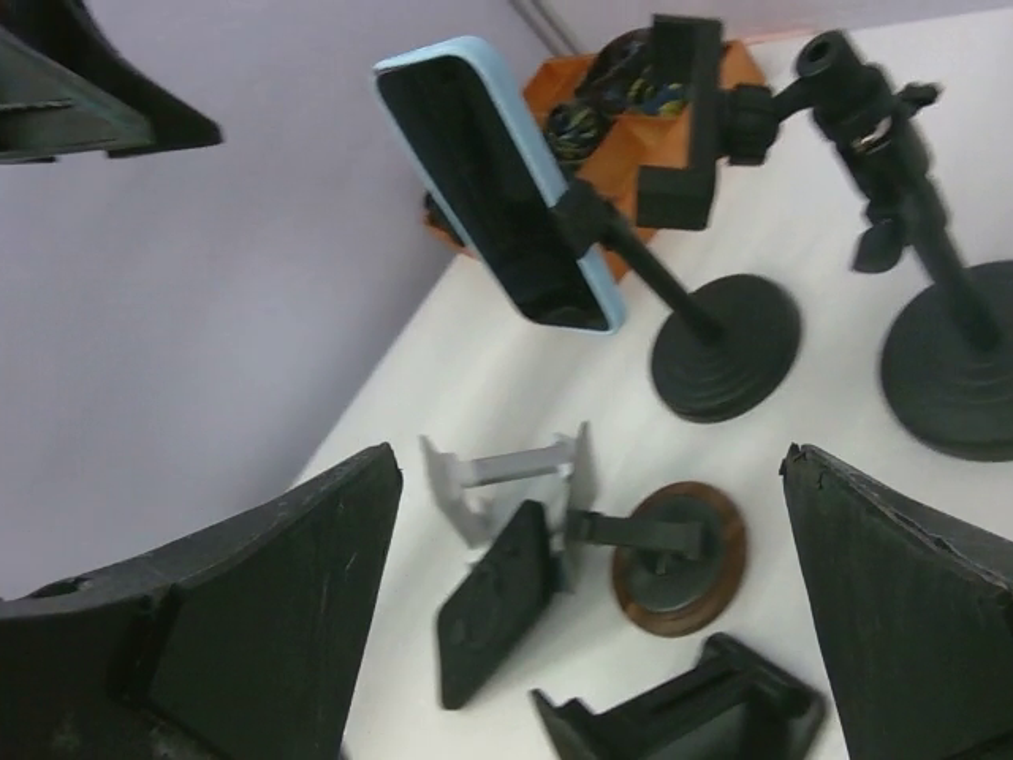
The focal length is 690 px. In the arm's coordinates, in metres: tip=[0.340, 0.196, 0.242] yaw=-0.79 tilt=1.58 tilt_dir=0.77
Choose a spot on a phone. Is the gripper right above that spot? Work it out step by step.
Phone: pixel (448, 94)
Spot straight below the gripper: (913, 701)
Error right in the picture ≈ -0.052 m
Error up in the picture ≈ 0.179 m
Picture right, in the arm's axes = (cos(yaw), sin(yaw)) = (cos(-0.79), sin(-0.79)) = (0.704, -0.710)
Picture up, in the arm's axes = (-sin(yaw), cos(yaw)) = (0.710, 0.704)
Move = error right × picture right + error up × picture up = -0.052 × (0.704, -0.710) + 0.179 × (0.710, 0.704) = (0.090, 0.163) m
Target = tip + move = (0.340, 0.196) + (0.090, 0.163) = (0.430, 0.359) m
Distance to move = √(0.090² + 0.163²) = 0.186 m
Lined up (within 0.02 m)? 0.186 ≥ 0.02, so no
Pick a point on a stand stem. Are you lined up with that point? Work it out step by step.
Stand stem: pixel (714, 331)
Spot straight below the gripper: (913, 701)
Error right in the picture ≈ -0.054 m
Error up in the picture ≈ 0.232 m
Picture right, in the arm's axes = (cos(yaw), sin(yaw)) = (cos(-0.79), sin(-0.79)) = (0.704, -0.710)
Picture up, in the arm's axes = (-sin(yaw), cos(yaw)) = (0.710, 0.704)
Move = error right × picture right + error up × picture up = -0.054 × (0.704, -0.710) + 0.232 × (0.710, 0.704) = (0.127, 0.202) m
Target = tip + move = (0.340, 0.196) + (0.127, 0.202) = (0.467, 0.398) m
Distance to move = √(0.127² + 0.202²) = 0.239 m
Lined up (within 0.02 m)? 0.239 ≥ 0.02, so no
